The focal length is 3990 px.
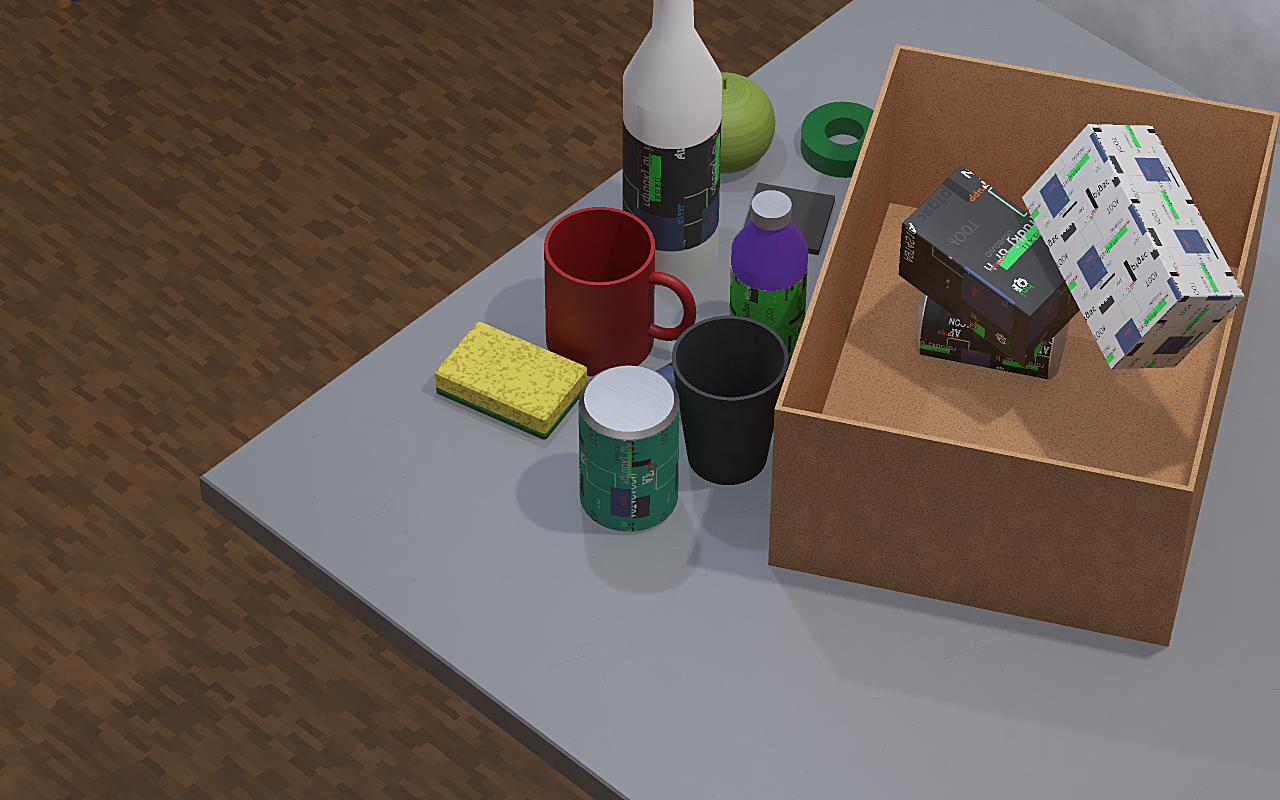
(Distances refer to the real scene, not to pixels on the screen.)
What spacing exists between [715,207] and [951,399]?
24.0cm

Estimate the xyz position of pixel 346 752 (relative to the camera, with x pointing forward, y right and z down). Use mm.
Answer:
(3818, -281, 337)

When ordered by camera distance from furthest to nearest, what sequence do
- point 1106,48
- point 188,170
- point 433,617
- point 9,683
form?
1. point 188,170
2. point 9,683
3. point 1106,48
4. point 433,617

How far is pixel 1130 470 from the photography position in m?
3.016

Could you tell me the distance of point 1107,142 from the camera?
290.5cm

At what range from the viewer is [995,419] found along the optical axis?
3.051 meters

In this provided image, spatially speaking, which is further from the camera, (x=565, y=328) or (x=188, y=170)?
(x=188, y=170)

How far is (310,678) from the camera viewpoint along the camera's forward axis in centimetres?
387.9

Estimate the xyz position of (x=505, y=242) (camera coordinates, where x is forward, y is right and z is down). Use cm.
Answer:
(429.0, -14.5, -16.9)

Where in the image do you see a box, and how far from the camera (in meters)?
[1132,246], 2.875 meters

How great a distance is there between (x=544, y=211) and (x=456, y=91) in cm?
21.6

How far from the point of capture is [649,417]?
2.906m

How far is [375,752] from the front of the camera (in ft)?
12.525

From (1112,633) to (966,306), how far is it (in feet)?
0.907

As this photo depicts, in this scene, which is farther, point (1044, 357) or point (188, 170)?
point (188, 170)

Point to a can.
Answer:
(628, 448)

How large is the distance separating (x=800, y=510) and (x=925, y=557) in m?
0.097

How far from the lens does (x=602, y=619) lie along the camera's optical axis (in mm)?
2918

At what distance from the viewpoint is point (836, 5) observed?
14.937ft
